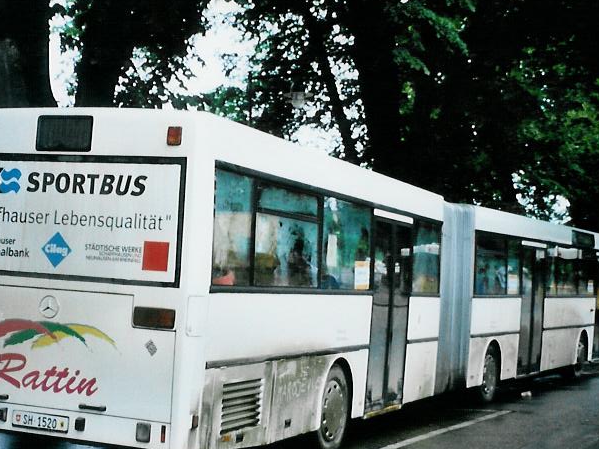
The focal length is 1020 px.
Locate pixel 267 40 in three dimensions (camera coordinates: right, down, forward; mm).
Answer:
(-777, -4457, 24690)

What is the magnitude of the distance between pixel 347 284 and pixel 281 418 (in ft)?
7.12

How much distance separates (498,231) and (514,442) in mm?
5462

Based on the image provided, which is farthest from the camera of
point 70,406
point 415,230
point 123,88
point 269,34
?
point 269,34

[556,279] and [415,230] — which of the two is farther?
[556,279]

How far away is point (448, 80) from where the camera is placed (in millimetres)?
22036

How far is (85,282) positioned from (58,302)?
28cm

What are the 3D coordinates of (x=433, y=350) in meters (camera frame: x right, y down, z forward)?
(1.81, 1.70, 13.74)

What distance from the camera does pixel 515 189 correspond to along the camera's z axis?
91.3 ft

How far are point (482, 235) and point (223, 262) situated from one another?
843cm

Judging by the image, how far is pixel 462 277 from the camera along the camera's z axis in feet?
49.1

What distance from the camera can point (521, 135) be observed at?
919 inches

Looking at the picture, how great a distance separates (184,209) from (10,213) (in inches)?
59.8

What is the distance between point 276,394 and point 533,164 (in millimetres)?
17891

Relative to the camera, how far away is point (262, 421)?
867cm

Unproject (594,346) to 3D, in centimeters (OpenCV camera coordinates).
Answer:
(654, 271, 2266)

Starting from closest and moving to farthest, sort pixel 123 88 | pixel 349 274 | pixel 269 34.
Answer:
pixel 349 274 → pixel 123 88 → pixel 269 34

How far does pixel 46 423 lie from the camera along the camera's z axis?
25.3ft

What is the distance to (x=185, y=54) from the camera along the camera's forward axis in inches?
664

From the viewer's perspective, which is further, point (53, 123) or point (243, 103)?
point (243, 103)

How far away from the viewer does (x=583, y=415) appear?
571 inches

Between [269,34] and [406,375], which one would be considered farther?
[269,34]

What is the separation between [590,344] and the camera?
21917 millimetres
